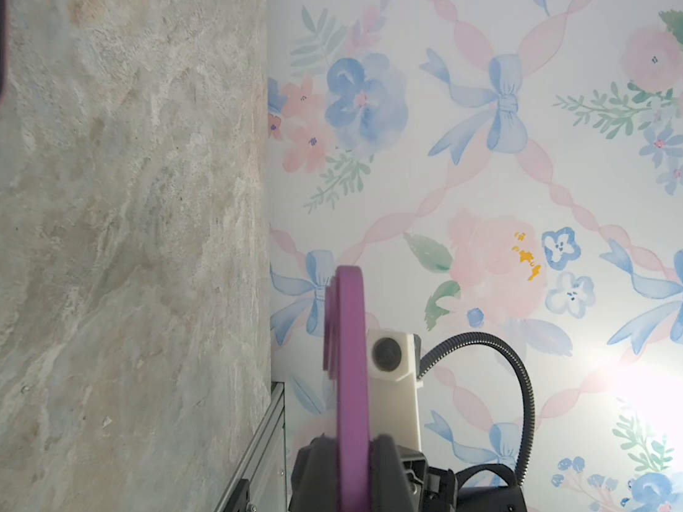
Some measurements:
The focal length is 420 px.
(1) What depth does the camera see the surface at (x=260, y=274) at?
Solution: ~590 mm
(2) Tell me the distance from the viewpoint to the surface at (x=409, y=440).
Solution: ~286 mm
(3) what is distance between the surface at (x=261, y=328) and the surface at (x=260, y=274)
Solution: ~73 mm
